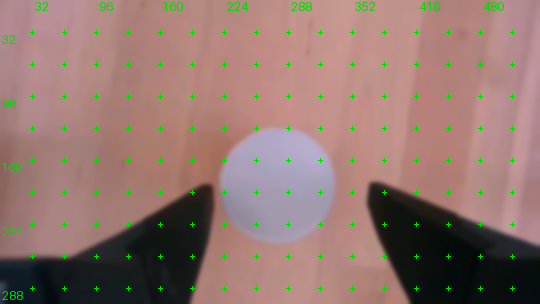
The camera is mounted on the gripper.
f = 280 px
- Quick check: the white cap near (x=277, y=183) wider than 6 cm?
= No.
